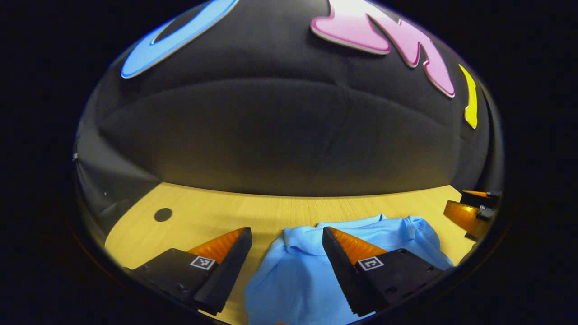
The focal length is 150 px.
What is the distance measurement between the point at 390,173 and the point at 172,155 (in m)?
0.445

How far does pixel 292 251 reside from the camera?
18.4 centimetres

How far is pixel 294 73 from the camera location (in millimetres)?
138

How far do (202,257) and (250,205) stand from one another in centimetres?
21.7

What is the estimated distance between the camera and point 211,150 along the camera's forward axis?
0.706ft

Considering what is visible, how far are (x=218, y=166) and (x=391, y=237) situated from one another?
350 millimetres

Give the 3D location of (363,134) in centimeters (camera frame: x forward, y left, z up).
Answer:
(19.3, -10.5, 5.2)

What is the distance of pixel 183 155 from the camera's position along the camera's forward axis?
0.219m

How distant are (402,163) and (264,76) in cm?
29.2

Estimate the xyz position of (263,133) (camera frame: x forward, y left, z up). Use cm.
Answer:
(19.5, 4.0, 5.0)

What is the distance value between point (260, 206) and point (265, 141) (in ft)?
0.504

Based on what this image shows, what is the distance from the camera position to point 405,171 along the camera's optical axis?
248 millimetres

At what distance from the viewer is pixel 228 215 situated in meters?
0.244

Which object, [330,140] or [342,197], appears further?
[342,197]

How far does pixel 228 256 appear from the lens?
8.0 centimetres

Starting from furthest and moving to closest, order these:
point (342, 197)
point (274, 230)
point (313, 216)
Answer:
1. point (342, 197)
2. point (313, 216)
3. point (274, 230)

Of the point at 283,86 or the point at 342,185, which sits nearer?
the point at 283,86

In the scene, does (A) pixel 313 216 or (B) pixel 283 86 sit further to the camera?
(A) pixel 313 216

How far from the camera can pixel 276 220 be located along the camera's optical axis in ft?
0.806

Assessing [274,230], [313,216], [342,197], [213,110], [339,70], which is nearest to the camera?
[339,70]

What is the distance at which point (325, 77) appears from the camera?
5.52 inches

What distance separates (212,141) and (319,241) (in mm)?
243

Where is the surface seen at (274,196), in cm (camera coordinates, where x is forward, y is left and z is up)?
(31.2, 3.9, -7.5)
